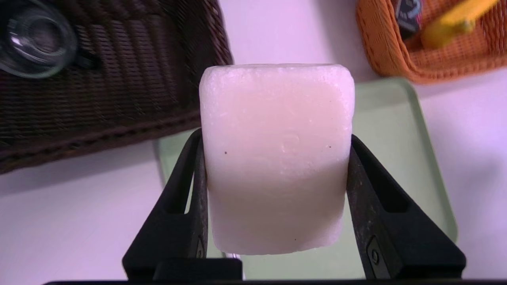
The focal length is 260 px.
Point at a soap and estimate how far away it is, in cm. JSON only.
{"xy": [277, 158], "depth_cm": 11.0}
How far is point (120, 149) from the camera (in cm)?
30.8
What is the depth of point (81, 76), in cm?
30.0
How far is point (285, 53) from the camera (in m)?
0.371
